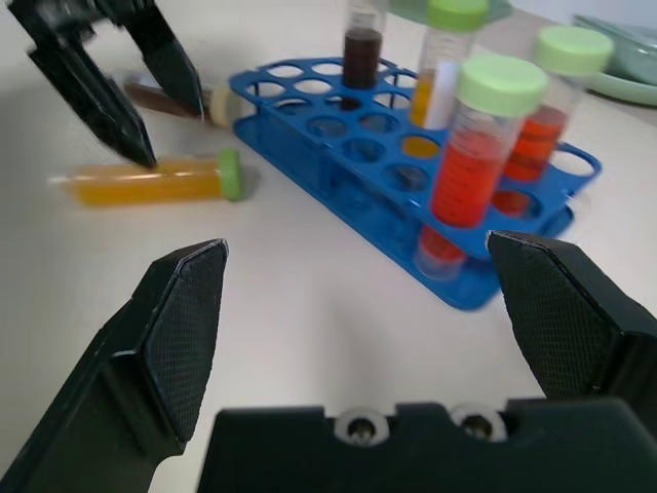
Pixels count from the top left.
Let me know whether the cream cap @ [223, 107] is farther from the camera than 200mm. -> yes
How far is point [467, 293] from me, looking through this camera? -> around 224mm
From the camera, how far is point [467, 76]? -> around 162mm
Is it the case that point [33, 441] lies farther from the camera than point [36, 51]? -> no
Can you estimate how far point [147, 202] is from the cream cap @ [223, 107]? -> around 104mm
